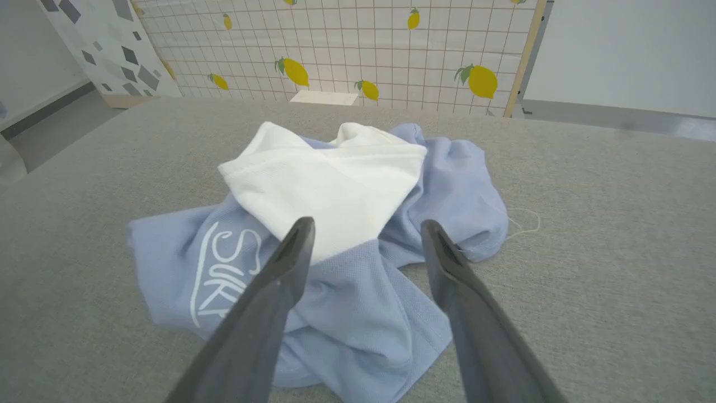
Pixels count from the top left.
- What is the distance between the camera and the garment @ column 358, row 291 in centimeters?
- 13.7 cm
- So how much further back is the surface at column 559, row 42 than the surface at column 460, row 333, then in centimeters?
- 75.2 cm
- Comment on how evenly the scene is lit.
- The lighting is soft and fairly even, with no harsh shadows.
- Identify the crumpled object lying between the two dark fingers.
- It is a crumpled piece of fabric that looks like a garment.
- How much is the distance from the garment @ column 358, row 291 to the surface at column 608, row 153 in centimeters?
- 32.8 cm
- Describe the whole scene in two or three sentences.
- A crumpled light blue and white piece of fabric lies on a grey surface, with two dark gripper fingers reaching toward it. Behind it is a white panel with a grid of lines and yellow lemons, and a panel with grey geometric shapes stands at the upper left.
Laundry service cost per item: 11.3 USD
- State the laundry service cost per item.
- 11.3 USD
